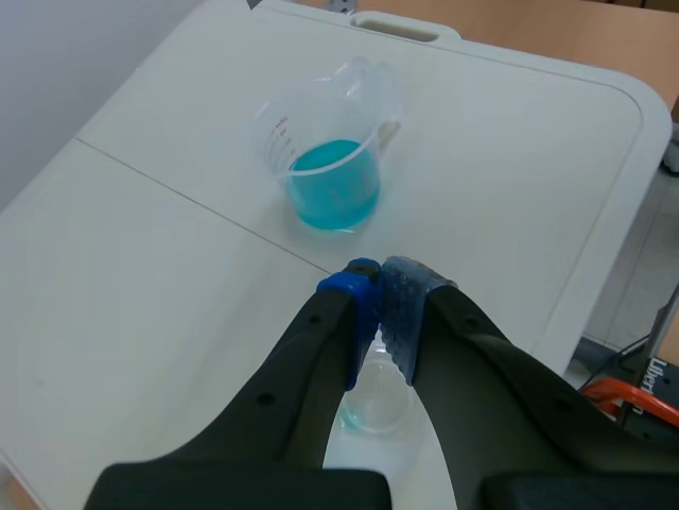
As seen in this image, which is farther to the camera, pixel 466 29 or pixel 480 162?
pixel 466 29

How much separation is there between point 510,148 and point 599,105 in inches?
3.18

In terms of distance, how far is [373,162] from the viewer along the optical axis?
1.047 feet

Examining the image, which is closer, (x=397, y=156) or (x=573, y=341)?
(x=573, y=341)

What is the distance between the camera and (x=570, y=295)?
0.283 meters

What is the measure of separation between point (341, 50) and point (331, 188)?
0.737 feet

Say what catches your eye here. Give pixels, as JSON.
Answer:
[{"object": "solution beaker", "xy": [331, 175]}, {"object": "empty beaker", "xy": [377, 406]}]

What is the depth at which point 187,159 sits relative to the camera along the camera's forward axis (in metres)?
0.426

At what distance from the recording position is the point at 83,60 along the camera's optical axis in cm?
56.7

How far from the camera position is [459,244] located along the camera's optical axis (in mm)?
319

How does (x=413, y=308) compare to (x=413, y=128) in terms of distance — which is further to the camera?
(x=413, y=128)

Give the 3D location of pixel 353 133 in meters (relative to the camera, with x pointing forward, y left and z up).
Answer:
(0.342, -0.009, 0.107)

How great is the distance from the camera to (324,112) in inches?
13.06

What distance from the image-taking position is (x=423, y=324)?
0.107 metres

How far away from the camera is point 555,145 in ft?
1.100

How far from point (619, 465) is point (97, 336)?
39.5cm

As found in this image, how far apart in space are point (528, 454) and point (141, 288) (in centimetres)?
36.9

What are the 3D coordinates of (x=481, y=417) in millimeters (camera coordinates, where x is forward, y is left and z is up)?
(80, -27, -30)
